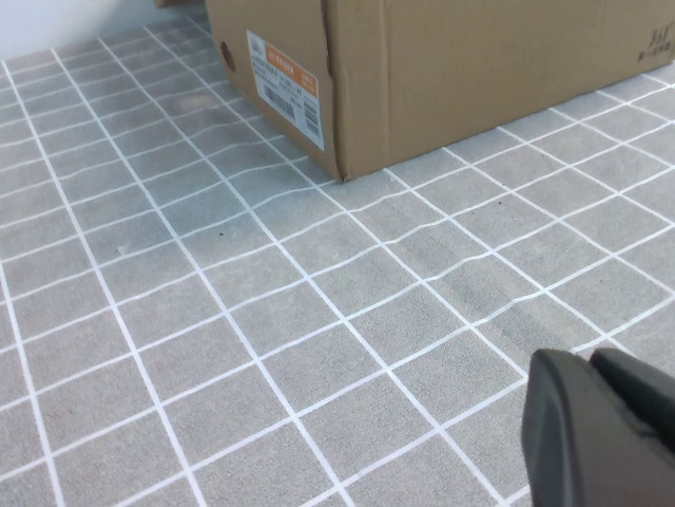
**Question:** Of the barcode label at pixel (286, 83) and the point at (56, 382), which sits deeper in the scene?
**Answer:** the barcode label at pixel (286, 83)

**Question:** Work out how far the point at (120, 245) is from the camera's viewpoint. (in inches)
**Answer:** 15.3 in

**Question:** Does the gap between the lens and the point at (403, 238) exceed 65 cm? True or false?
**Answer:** false

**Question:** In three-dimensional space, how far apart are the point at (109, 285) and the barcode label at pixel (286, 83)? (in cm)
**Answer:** 18.0 cm

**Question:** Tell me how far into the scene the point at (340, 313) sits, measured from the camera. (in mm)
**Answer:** 329 mm

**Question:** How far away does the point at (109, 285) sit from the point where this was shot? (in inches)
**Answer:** 14.2 in

